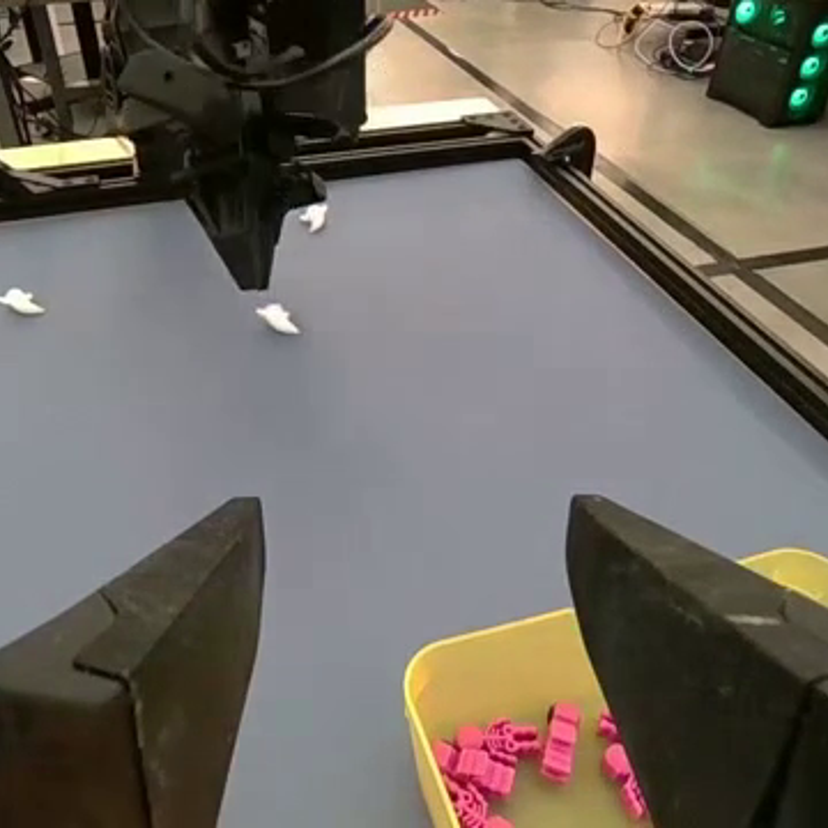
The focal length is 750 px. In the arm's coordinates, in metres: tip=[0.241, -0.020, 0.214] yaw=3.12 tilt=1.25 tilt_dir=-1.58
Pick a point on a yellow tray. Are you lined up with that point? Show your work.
Yellow tray: at (500, 670)
Going straight down, the gripper lands: below the picture
Error right in the picture ≈ 0.043 m
Error up in the picture ≈ 0.090 m
Picture right, in the arm's axes = (cos(yaw), sin(yaw)) = (cos(3.12), sin(3.12)) = (-1.000, 0.022)
Picture up, in the arm's axes = (-sin(yaw), cos(yaw)) = (-0.022, -1.000)
Move = error right * picture right + error up * picture up = 0.043 * (-1.000, 0.022) + 0.090 * (-0.022, -1.000) = (-0.045, -0.089) m
New position = tip + move = (0.241, -0.020) + (-0.045, -0.089) = (0.196, -0.109) m
Length of the move = sqrt((-0.045)^2 + (-0.089)^2) = 0.100 m
Lined up (within 0.02 m)? 0.100 >= 0.02, so no
